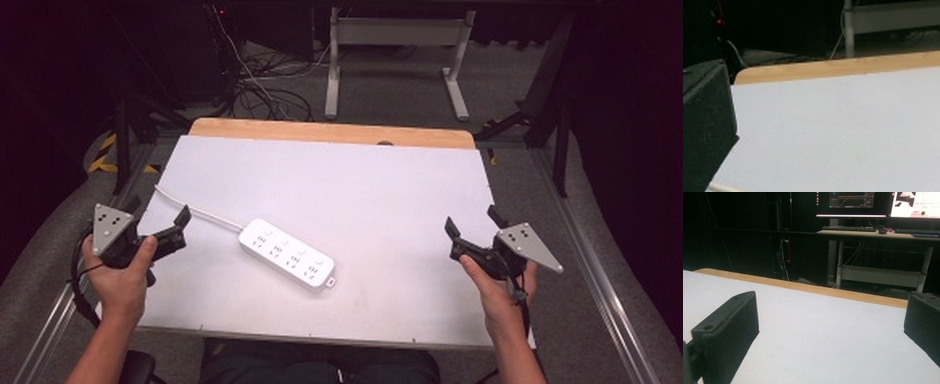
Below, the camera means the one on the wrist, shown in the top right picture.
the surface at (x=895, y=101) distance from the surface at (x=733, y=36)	2.0 metres
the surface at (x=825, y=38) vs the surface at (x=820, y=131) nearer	The surface at (x=820, y=131)
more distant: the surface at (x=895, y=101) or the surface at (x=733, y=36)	The surface at (x=733, y=36)
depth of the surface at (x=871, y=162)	0.3 metres
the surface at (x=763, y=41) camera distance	2.2 metres
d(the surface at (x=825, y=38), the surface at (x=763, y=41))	0.4 metres
